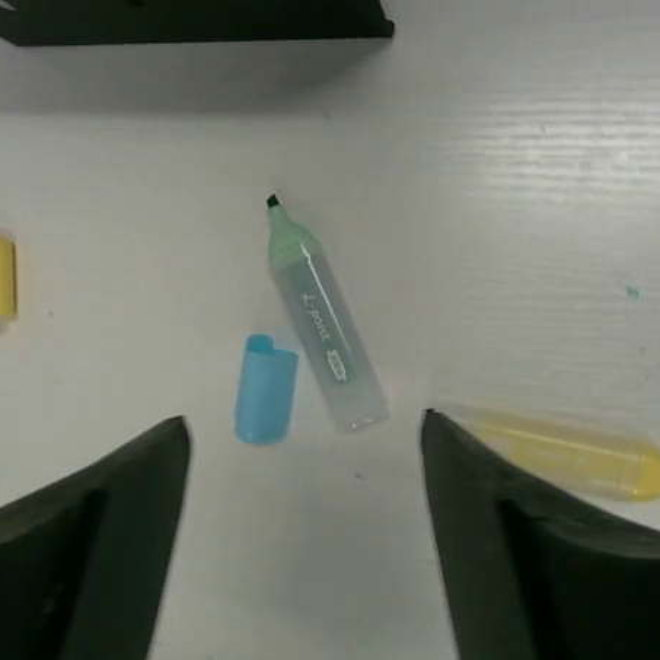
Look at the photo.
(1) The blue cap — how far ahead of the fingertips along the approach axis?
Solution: 0.070 m.
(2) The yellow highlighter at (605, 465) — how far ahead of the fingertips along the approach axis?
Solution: 0.025 m.
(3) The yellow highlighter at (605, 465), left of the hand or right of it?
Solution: Right.
